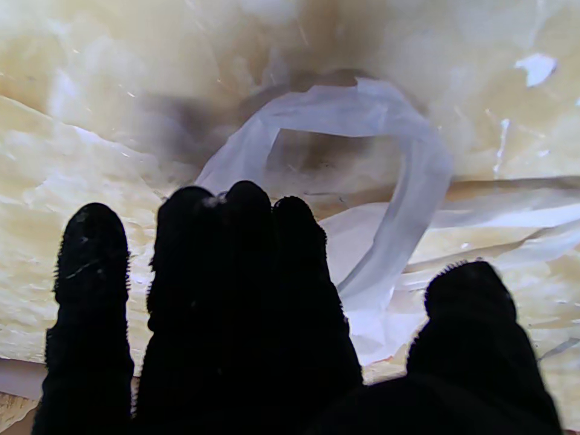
Pixel (354, 238) sits 16.2 centimetres from the camera.
The estimated depth of pixel (578, 262) from the camera is 18.0 centimetres.
For pixel (516, 74) versus pixel (520, 209), closer to the camera is pixel (516, 74).
Pixel (13, 90) lies at a distance from pixel (578, 262) of about 27.8 centimetres.
The distance from the camera to pixel (357, 222) is 15.8 centimetres.
